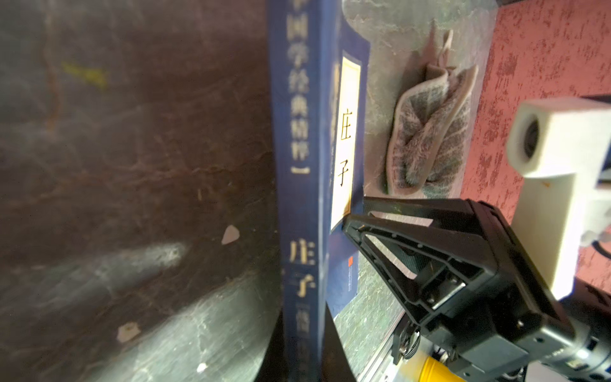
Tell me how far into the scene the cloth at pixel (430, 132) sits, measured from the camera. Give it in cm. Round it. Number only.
21
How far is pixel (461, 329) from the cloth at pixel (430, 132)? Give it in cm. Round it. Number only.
16
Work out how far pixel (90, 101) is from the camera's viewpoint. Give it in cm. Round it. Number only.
6
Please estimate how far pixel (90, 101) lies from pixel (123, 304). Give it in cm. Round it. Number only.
6
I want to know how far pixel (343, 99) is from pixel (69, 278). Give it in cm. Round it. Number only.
13
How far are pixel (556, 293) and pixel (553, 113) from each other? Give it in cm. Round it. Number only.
9
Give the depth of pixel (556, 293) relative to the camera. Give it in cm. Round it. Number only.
12
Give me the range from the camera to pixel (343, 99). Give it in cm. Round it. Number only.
12
